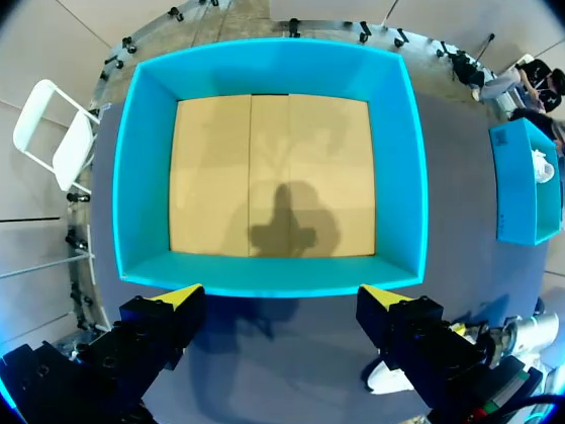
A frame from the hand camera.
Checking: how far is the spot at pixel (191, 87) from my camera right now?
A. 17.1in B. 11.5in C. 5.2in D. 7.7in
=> B
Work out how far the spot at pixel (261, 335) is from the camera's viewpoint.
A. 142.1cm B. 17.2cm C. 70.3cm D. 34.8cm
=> D
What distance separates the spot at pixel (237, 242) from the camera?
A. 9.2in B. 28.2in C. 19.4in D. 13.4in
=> D
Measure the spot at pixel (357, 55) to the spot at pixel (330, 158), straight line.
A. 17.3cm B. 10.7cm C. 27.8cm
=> A
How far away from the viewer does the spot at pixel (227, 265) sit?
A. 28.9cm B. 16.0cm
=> A
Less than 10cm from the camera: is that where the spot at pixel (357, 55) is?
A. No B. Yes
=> A
